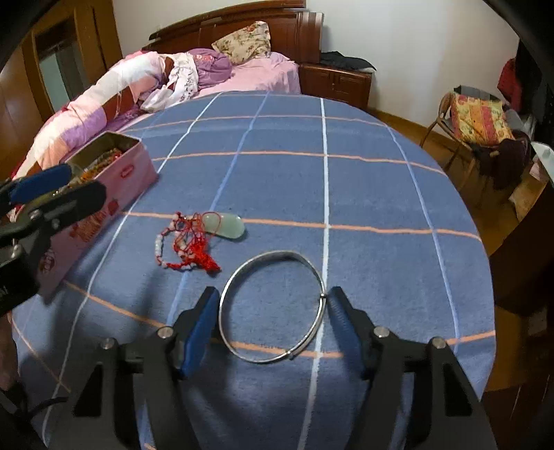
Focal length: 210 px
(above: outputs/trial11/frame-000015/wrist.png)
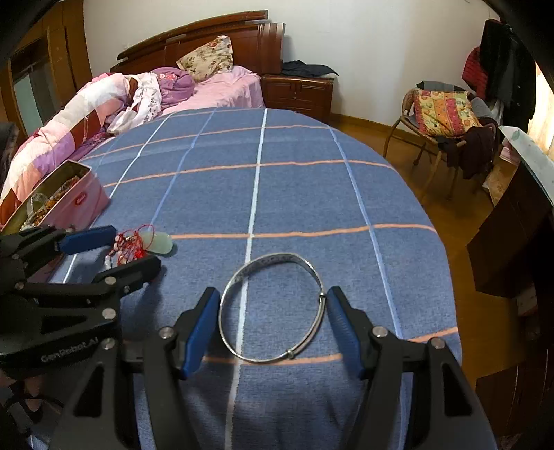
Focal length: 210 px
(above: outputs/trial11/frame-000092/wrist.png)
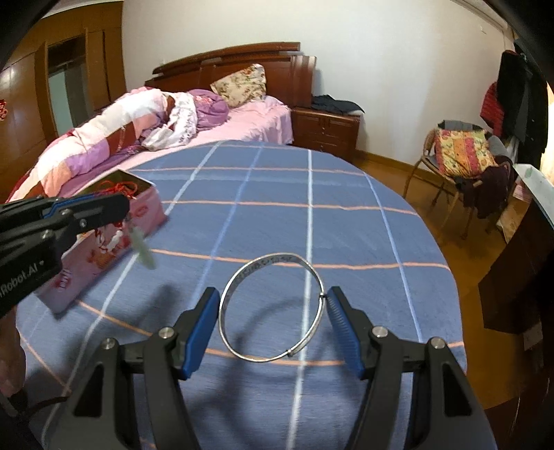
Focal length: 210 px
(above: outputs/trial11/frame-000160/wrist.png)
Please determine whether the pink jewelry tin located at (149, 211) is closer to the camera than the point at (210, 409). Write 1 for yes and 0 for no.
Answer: 0
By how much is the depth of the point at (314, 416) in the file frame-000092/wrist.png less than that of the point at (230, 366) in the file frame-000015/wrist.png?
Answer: 24mm
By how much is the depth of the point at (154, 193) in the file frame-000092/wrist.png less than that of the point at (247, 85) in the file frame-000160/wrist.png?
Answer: 1149mm
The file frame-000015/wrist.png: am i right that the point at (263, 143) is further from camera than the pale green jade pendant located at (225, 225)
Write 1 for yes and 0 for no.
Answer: 1
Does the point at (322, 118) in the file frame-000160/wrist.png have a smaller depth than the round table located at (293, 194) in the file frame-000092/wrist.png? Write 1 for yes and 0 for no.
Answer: 0
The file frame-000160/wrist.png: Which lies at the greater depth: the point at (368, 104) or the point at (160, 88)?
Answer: The point at (160, 88)
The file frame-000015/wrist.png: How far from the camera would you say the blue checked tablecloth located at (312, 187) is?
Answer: Around 176mm
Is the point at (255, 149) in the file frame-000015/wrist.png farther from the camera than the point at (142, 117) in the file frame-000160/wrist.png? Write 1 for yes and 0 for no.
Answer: 0
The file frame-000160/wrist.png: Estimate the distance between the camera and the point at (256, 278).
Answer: Around 182mm
